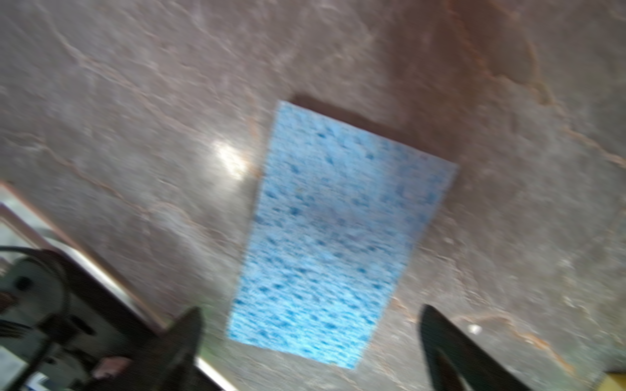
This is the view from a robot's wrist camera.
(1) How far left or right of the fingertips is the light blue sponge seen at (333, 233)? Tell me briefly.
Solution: It's 0.4 inches to the right.
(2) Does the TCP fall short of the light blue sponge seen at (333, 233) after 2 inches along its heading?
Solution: no
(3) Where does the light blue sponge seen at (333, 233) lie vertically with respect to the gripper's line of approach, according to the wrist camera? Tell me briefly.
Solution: 1.1 inches up.
